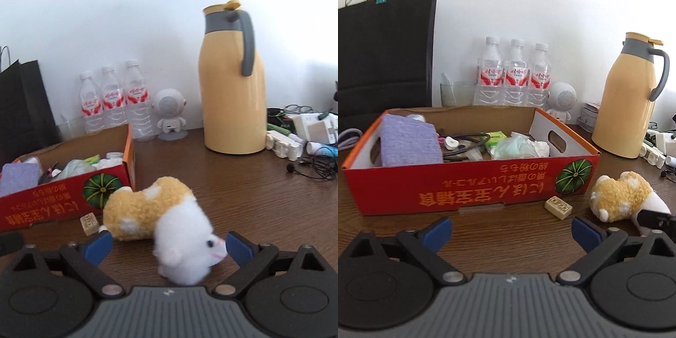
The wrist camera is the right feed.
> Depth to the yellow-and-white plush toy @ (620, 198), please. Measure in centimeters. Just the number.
22
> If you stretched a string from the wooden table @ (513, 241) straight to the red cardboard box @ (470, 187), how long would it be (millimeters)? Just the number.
77
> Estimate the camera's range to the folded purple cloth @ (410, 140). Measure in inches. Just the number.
11
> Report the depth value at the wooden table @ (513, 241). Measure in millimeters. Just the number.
210
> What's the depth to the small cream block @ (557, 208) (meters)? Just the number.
0.25
